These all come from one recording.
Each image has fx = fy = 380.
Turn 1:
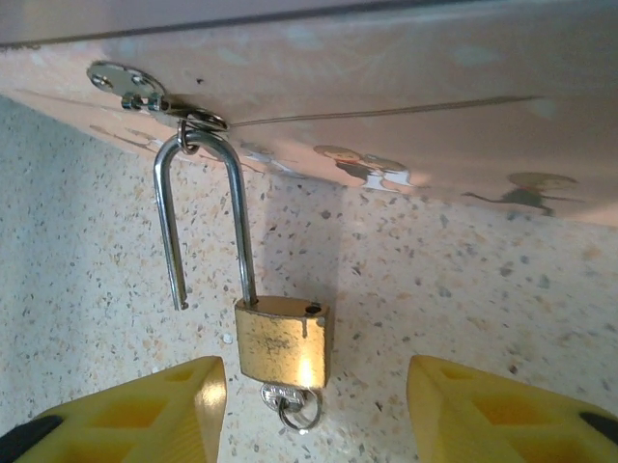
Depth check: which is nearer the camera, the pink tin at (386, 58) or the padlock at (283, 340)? the pink tin
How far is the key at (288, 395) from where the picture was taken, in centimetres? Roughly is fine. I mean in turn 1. 13 cm
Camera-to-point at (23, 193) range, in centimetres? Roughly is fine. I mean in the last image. 25 cm
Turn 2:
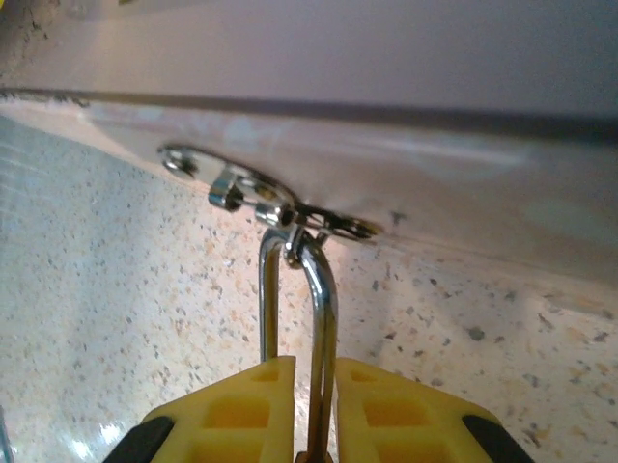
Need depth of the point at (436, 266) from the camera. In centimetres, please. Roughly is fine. 10 cm
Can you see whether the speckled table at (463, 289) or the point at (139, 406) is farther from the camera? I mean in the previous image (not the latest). the speckled table at (463, 289)
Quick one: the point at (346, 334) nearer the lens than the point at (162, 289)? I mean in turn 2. yes
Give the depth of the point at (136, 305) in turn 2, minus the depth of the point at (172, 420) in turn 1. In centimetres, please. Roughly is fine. 12 cm
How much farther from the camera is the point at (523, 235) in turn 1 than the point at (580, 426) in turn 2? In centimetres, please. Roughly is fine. 3 cm
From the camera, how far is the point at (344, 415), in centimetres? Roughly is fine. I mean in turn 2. 7 cm
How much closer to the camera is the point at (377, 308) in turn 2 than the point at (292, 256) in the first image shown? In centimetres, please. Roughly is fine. 3 cm
